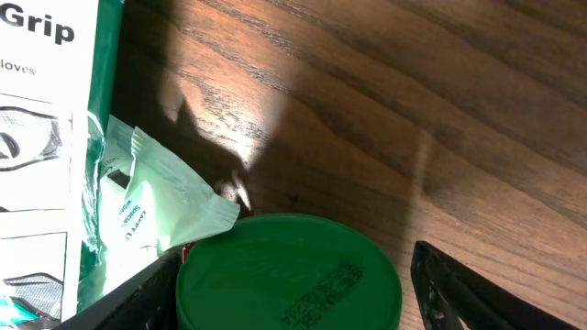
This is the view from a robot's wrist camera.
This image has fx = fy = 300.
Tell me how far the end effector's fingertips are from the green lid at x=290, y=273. 0.010 metres in a straight line.
